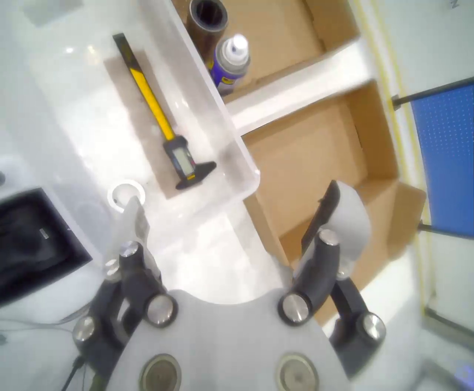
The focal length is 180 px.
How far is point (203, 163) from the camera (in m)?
0.28
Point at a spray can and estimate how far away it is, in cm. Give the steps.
Position in the image: (229, 64)
Edges: (213, 58), (246, 71)
Apparent span = √((246 - 213)² + (71 - 58)²) = 35 px
True span ≈ 4.0 cm
Depth = focal length · true span / apparent span = 180 · 4.0 / 35 = 20.6 cm
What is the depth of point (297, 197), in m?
0.35
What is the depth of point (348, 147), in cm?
38.7
